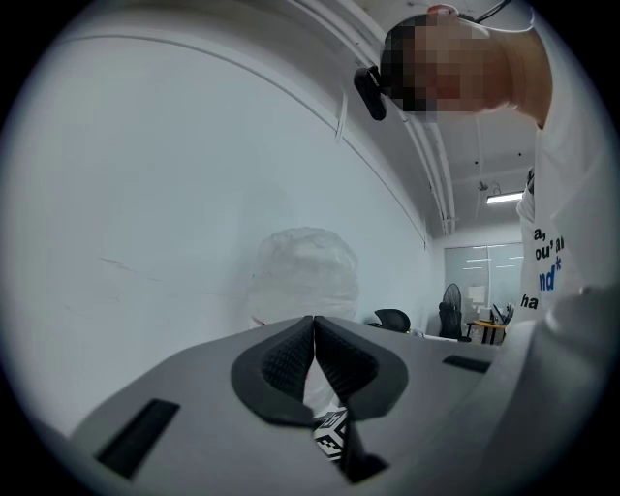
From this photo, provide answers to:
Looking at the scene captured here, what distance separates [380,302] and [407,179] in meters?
1.728

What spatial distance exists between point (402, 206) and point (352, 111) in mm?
1058

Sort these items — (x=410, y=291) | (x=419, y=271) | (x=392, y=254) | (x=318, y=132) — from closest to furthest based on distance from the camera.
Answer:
(x=318, y=132) → (x=392, y=254) → (x=410, y=291) → (x=419, y=271)

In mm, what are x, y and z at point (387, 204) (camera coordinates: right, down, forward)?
(632, -340, 1114)

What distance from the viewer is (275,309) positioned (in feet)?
0.804

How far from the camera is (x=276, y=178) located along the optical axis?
483 millimetres

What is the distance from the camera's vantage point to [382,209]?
3.392 ft

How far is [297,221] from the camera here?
526 mm

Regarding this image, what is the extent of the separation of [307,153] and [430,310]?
337.3cm

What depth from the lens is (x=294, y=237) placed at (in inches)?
10.96

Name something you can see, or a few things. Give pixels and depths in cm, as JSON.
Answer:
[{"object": "bottle", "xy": [302, 276], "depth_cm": 25.0}]

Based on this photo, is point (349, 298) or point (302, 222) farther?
point (302, 222)

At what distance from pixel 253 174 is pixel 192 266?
0.326m

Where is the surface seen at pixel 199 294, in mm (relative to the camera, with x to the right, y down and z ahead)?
(-268, 119, 290)

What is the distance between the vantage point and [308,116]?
622 mm

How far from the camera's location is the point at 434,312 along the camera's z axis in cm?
220.8

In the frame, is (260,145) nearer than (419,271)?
Yes

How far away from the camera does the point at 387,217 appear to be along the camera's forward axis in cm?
107.6
